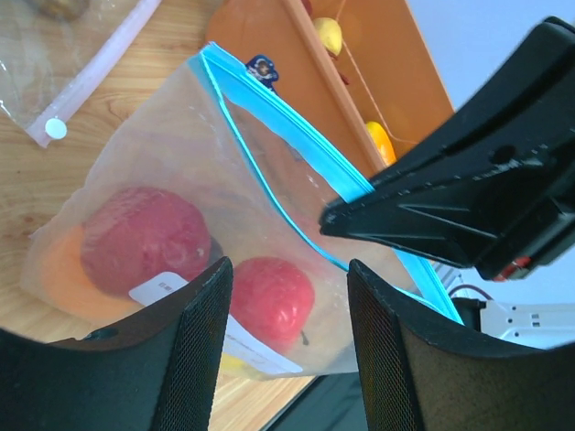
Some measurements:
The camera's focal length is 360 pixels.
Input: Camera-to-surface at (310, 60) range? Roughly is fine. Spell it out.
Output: Thirty-four centimetres
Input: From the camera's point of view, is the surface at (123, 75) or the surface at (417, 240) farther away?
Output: The surface at (123, 75)
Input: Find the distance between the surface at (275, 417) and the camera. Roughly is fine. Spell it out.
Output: Forty centimetres
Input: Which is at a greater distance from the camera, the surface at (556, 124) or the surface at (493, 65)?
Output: The surface at (493, 65)
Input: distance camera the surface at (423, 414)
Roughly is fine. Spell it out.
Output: Six centimetres
